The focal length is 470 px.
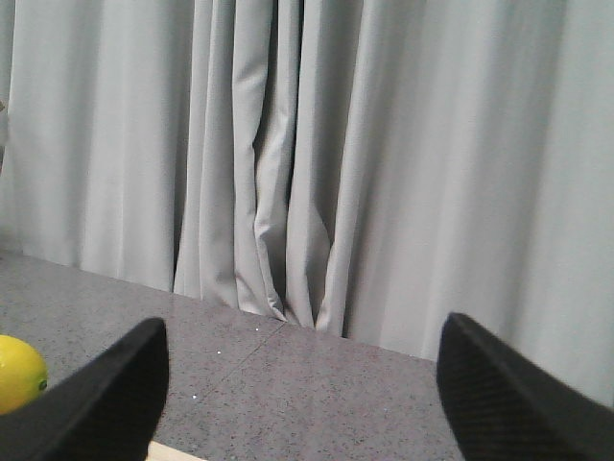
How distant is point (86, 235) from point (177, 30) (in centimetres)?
38.2

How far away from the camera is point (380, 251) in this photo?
0.664 metres

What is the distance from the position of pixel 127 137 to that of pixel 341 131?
1.127 feet

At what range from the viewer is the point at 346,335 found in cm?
69.1

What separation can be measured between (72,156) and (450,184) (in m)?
0.621

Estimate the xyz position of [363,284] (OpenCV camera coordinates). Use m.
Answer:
(0.076, 0.093, 0.677)

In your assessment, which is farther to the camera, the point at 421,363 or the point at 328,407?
the point at 421,363

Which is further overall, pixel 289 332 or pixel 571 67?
pixel 289 332

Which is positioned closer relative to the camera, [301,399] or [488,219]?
[301,399]

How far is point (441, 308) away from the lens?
622mm

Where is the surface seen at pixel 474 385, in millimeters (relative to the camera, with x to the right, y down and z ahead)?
(34, 34, 98)

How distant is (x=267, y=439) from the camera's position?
1.440 feet

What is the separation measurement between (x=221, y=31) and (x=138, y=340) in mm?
630

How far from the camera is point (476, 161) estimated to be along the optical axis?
0.584 m

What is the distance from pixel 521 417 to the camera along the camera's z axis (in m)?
0.079

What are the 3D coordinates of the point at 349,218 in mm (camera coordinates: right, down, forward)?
(53, -3, 639)

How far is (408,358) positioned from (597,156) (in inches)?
13.31

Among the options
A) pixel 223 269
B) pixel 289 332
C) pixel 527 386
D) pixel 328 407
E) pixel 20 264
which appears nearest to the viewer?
pixel 527 386

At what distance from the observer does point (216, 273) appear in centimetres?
72.4

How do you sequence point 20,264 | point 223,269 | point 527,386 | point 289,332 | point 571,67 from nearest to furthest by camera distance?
point 527,386 → point 571,67 → point 289,332 → point 223,269 → point 20,264

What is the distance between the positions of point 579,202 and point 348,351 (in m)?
0.341

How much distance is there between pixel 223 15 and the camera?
2.129 ft

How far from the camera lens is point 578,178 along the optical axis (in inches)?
22.27
